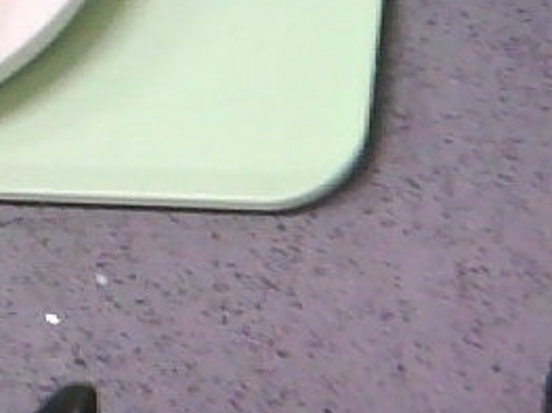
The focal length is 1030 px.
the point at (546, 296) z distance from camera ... 33 centimeters
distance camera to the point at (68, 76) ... 42 centimeters
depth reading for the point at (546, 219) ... 35 centimeters
